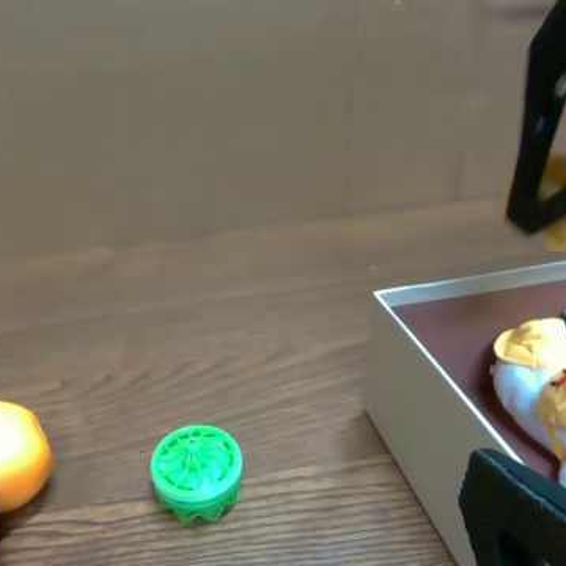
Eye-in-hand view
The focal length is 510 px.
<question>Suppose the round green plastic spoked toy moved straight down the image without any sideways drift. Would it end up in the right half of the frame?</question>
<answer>No</answer>
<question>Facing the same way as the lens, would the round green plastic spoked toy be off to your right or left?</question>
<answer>Left</answer>
